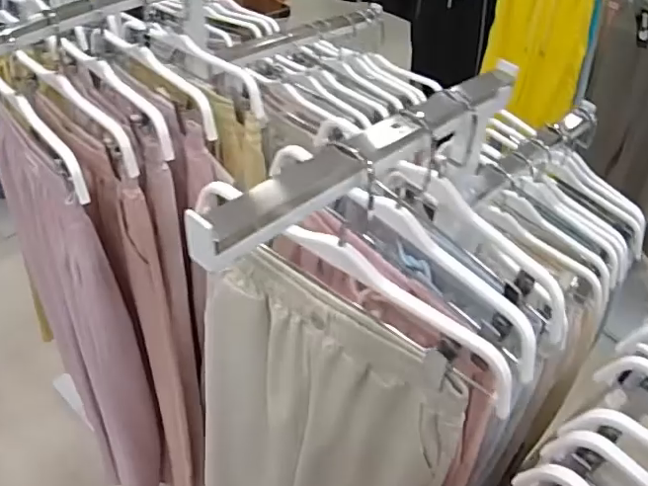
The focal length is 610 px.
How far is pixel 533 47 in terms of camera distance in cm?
186.9

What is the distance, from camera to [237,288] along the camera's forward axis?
622mm

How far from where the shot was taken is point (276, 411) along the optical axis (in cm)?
71.3

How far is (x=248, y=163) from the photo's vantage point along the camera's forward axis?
2.664 feet

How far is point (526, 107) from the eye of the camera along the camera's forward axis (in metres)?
1.995

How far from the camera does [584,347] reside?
2.902 ft

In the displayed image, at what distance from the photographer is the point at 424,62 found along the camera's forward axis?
2295 millimetres

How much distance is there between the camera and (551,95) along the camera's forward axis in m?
1.939

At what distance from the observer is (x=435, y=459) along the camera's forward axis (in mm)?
561
